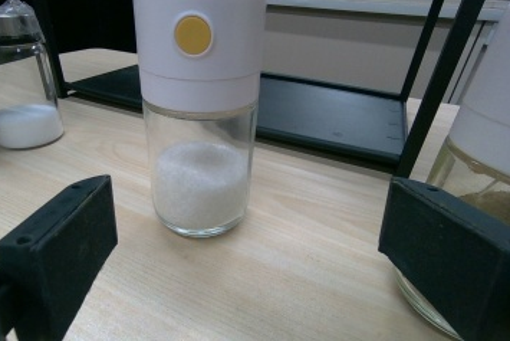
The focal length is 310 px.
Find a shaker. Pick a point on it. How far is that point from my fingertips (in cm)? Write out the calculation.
Where the fingertips would meet: at (242, 186), depth ≈ 11.2 cm
Shaker: at (198, 30), depth ≈ 12.0 cm
Ahead = object depth − fingertip depth = 12.0 − 11.2 = 0.8 cm
Right of the fingertips ≈ -1.6 cm
Down from the fingertips ≈ -6.0 cm
Straight-line distance = √(ahead² + right² + down²) = √(0.8² + (-1.6)² + (-6.0)²) = 6.3 cm
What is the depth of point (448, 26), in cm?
126.1
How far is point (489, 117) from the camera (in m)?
0.10
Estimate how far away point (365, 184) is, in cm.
24.5
